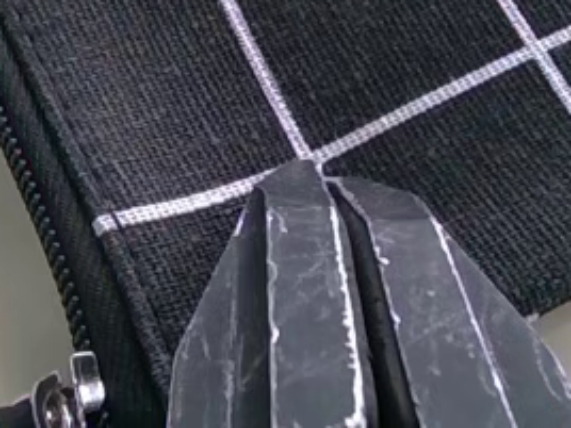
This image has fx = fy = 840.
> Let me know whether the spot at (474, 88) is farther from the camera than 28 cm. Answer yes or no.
no
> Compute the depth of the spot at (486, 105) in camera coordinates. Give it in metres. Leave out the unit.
0.114
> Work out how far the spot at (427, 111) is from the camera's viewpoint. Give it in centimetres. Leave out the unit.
11.3
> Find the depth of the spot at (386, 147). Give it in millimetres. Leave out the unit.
110
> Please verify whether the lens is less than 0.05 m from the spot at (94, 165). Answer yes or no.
no
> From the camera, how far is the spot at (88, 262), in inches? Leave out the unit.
4.2
